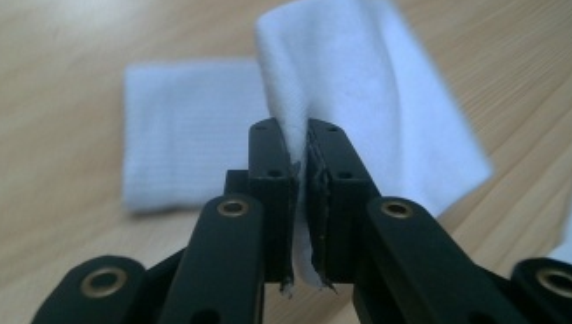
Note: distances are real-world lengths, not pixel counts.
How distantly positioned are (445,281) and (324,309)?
8.9cm

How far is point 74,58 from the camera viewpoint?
0.579ft

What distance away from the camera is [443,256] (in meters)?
0.064

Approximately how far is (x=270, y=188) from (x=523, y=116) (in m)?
0.168

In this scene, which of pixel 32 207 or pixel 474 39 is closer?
pixel 32 207

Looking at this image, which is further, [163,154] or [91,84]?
[91,84]

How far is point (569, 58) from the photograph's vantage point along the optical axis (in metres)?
0.218

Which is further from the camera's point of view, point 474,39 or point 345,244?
point 474,39

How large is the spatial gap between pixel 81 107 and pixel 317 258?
13.2cm

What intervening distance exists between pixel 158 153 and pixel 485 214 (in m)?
0.140

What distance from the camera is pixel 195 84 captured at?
6.76 inches

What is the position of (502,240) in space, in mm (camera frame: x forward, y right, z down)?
(162, 90, 33)

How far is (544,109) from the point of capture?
0.652 feet

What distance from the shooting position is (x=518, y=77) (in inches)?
8.14

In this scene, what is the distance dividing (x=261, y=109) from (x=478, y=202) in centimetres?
10.4

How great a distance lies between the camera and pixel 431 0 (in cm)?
22.7

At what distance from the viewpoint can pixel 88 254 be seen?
137 mm

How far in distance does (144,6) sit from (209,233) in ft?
0.564

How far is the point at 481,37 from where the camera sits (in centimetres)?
21.8

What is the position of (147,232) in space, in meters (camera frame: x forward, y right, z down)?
(0.144, -0.053, 0.027)

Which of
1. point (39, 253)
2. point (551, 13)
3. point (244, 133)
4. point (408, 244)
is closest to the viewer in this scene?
point (408, 244)

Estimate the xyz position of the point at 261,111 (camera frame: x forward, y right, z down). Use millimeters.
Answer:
(174, -11, -23)

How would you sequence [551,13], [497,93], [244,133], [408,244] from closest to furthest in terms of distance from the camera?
[408,244], [244,133], [497,93], [551,13]
